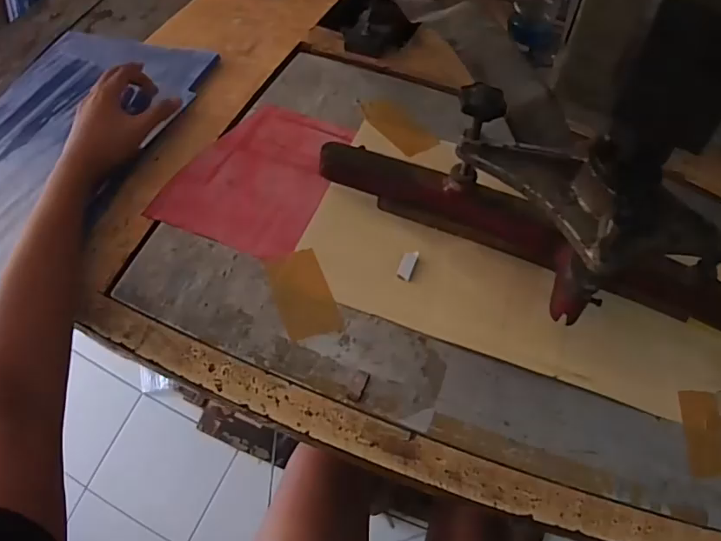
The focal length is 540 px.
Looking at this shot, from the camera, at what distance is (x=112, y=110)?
0.476 meters

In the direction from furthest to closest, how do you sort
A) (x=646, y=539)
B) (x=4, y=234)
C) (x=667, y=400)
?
(x=4, y=234) → (x=667, y=400) → (x=646, y=539)

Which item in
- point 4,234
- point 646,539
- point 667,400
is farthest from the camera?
point 4,234

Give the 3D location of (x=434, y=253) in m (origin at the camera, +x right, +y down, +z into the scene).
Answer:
(0.067, -0.015, 0.484)

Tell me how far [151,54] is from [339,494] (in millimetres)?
627

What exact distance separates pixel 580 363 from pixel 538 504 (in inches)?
5.08

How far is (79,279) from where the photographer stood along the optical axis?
17.00 inches

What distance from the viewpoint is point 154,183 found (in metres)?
0.518

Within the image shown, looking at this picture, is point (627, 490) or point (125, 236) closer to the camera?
point (627, 490)

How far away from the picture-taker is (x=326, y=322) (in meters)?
0.446

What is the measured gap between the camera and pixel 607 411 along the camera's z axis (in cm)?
41.4

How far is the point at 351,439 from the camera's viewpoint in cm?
40.0

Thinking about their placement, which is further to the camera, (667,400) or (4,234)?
(4,234)

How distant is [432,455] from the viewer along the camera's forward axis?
0.394 metres

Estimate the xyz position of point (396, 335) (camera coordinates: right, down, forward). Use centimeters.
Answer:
(3.0, 5.4, 44.3)

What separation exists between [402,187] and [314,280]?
0.379 ft

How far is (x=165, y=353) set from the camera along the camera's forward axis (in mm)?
423

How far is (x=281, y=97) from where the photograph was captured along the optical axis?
59.5 centimetres

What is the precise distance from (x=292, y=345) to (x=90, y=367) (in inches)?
44.68

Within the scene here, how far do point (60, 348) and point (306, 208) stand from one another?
25.8 centimetres

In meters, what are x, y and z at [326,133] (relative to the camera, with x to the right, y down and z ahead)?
(-0.037, -0.148, 0.566)

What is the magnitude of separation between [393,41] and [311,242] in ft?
1.114
